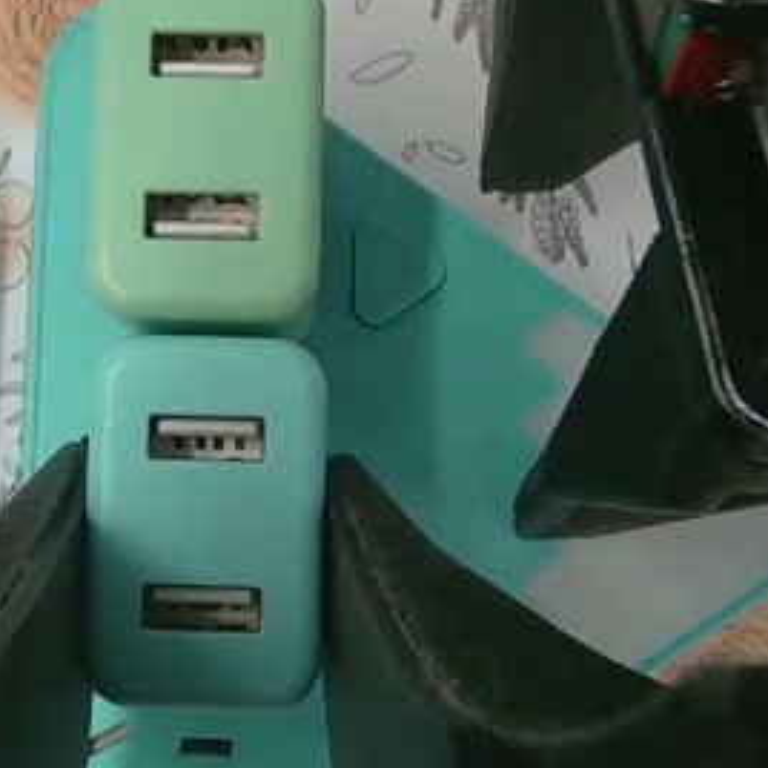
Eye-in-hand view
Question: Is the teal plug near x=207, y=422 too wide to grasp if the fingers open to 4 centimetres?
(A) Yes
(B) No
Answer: B

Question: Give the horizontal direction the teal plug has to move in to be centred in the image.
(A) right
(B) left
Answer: A

